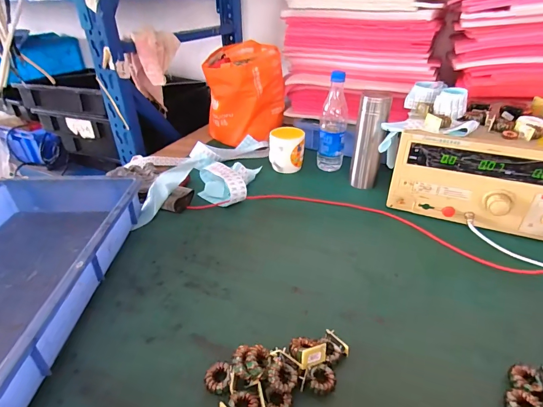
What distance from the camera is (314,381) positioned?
1.222ft

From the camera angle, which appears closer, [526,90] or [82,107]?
[526,90]

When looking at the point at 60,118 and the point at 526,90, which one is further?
the point at 60,118

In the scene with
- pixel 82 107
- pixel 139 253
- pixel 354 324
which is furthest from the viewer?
pixel 82 107

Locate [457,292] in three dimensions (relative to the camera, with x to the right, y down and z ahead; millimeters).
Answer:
(279, 134, 497)

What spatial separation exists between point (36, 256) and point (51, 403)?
0.294m

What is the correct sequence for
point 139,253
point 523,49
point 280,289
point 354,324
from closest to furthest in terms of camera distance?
point 354,324, point 280,289, point 139,253, point 523,49

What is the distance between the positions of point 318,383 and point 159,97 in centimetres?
89.9

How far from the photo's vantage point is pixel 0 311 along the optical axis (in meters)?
0.473

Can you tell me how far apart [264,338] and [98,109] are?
81.6cm

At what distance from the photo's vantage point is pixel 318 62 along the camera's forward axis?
0.908 meters

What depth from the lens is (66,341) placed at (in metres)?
0.424

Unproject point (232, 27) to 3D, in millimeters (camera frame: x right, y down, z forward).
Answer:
(-134, -610, 1150)

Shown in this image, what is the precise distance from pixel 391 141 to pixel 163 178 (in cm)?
45.6

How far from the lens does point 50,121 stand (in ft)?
3.388

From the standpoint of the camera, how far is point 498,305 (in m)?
0.478

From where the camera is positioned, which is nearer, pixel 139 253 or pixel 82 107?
pixel 139 253

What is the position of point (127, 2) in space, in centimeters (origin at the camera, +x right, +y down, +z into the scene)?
(-52.7, -73.6, 121.5)

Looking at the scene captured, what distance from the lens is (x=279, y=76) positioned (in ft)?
2.881

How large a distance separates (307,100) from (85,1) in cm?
57.1

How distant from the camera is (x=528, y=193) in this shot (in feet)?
1.836

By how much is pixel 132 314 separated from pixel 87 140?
0.792 meters

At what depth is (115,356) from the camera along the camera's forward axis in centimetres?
40.9
